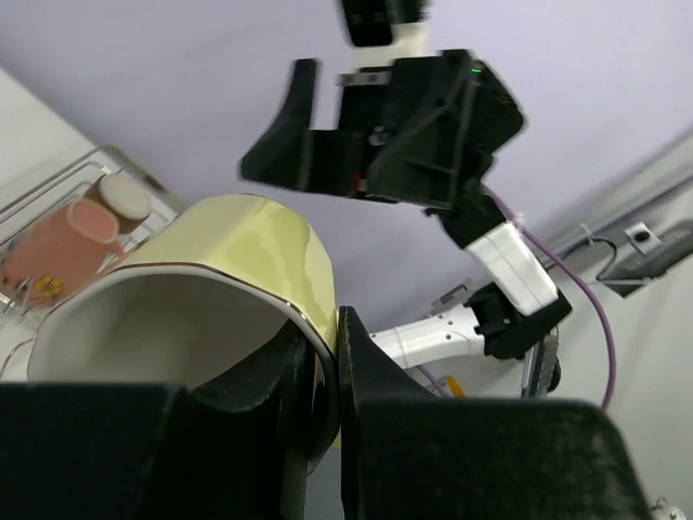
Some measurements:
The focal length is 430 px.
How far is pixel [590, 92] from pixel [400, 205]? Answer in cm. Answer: Best guess: 37.8 cm.
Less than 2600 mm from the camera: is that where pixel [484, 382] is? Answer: Yes
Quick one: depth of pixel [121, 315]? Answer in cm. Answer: About 13.6 cm.
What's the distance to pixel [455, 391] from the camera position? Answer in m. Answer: The camera is 1.018 m from pixel [455, 391].
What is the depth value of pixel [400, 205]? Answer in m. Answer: That's 0.807 m.
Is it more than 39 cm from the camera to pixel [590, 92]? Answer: Yes
